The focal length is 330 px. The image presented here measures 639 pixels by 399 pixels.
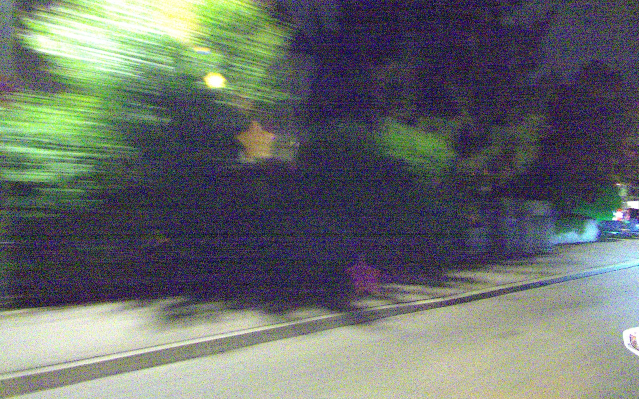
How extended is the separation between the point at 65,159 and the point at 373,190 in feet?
17.7

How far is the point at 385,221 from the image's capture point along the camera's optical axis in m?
7.14

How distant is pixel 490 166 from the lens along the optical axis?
32.4 feet

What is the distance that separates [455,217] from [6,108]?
339 inches

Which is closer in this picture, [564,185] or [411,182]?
[411,182]

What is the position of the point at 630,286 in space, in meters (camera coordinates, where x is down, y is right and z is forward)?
(1.54, 5.83, 6.19)

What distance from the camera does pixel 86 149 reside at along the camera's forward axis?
4602 millimetres

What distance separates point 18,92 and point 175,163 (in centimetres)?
194

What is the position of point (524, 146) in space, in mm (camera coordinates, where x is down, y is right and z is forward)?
(-1417, 5383, 8705)

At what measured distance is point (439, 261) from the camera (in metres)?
7.72

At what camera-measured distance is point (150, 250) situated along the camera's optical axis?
16.1ft

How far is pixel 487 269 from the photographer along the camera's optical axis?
277 inches

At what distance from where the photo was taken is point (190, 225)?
5140 millimetres

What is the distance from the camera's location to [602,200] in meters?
15.2

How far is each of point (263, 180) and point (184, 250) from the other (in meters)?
1.69

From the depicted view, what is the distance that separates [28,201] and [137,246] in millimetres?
1375

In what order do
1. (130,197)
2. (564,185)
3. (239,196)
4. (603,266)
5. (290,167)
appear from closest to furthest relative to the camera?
(130,197)
(239,196)
(290,167)
(603,266)
(564,185)

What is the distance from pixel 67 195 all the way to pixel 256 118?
280 cm

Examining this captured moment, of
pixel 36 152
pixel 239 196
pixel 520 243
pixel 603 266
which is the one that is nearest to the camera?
pixel 36 152

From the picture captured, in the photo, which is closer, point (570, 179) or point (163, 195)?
point (163, 195)

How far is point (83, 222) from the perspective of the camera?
4.52 m

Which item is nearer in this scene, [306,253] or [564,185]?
[306,253]

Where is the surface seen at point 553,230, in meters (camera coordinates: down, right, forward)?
(1.06, 8.95, 12.67)
